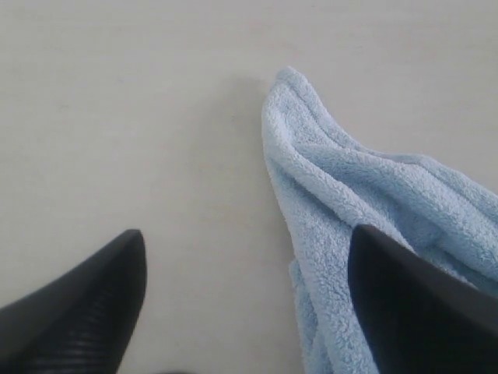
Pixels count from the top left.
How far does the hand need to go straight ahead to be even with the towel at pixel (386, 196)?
I'd say 16.1 cm.
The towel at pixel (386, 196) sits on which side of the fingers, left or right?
Hmm, right.
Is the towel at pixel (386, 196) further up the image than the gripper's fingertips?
Yes.
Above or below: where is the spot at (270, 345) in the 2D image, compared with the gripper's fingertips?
In the 2D image, the spot at (270, 345) is below the gripper's fingertips.
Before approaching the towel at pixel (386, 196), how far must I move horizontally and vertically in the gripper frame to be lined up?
Go 10.2 cm to the right and 4.8 cm down.
